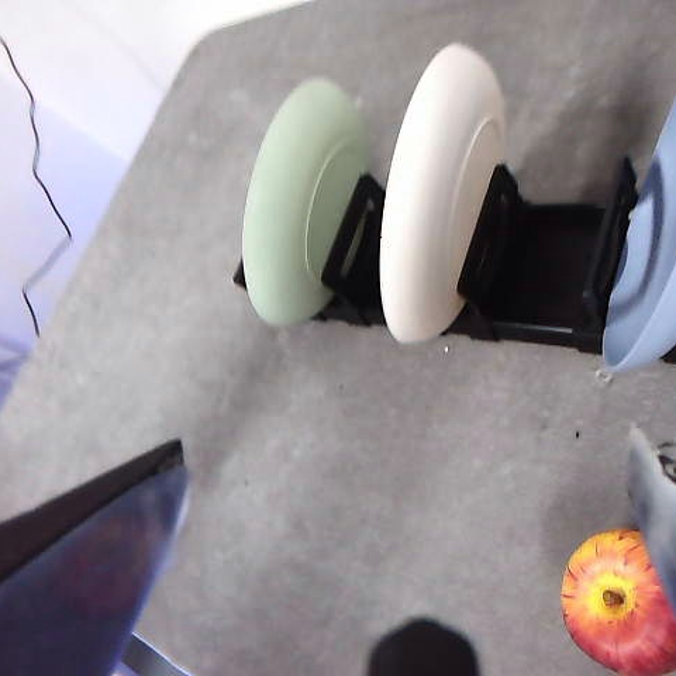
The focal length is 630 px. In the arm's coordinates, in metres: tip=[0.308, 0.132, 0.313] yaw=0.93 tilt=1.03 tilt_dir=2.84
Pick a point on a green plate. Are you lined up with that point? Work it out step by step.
Green plate: pixel (313, 154)
Going straight down, the gripper lands at: (644, 620)
Gap right in the picture ≈ -0.150 m
Gap up in the picture ≈ 0.298 m
Picture right, in the arm's axes = (cos(yaw), sin(yaw)) = (cos(0.93), sin(0.93)) = (0.598, 0.802)
Picture up, in the arm's axes = (-sin(yaw), cos(yaw)) = (-0.802, 0.598)
Move = gap right × picture right + gap up × picture up = -0.150 × (0.598, 0.802) + 0.298 × (-0.802, 0.598) = (-0.329, 0.058) m
Goal = tip + move = (0.308, 0.132) + (-0.329, 0.058) = (-0.021, 0.190) m
Length of the move = √((-0.329)² + 0.058²) = 0.334 m
Lined up (within 0.02 m)? 0.334 ≥ 0.02, so no
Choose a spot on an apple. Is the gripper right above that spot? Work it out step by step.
Apple: pixel (617, 613)
Going straight down, the gripper lands at: (644, 620)
Gap right in the picture ≈ -0.014 m
Gap up in the picture ≈ 0.005 m
Picture right, in the arm's axes = (cos(yaw), sin(yaw)) = (cos(0.93), sin(0.93)) = (0.598, 0.802)
Picture up, in the arm's axes = (-sin(yaw), cos(yaw)) = (-0.802, 0.598)
Move = gap right × picture right + gap up × picture up = -0.014 × (0.598, 0.802) + 0.005 × (-0.802, 0.598) = (-0.012, -0.008) m
Goal = tip + move = (0.308, 0.132) + (-0.012, -0.008) = (0.296, 0.124) m
Length of the move = √((-0.012)² + (-0.008)²) = 0.014 m
Lined up (within 0.02 m)? 0.014 < 0.02, so yes
